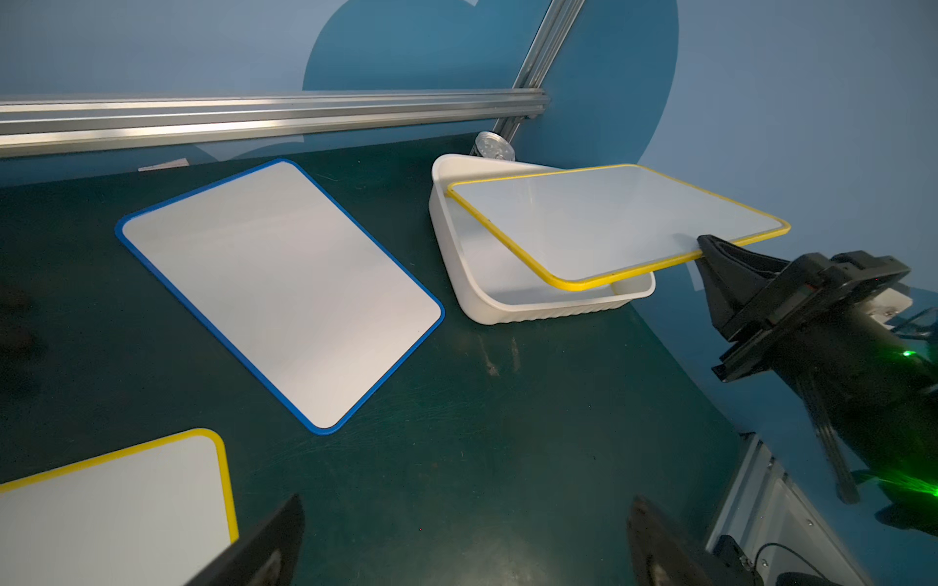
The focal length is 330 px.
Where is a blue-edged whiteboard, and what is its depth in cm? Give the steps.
Position in the image: (320, 312)
Endpoints: (195, 191), (386, 377)
Span in the image = sqrt((386 - 195)**2 + (377 - 191)**2) = 267 px
Physical span ~ 29.2 cm
Depth = focal length * physical span / span in the image = 330 * 29.2 / 267 = 36.1 cm
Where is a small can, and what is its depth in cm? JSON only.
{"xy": [490, 147], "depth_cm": 52.7}
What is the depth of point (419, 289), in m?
0.424
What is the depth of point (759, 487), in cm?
50.4
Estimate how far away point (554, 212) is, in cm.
31.7
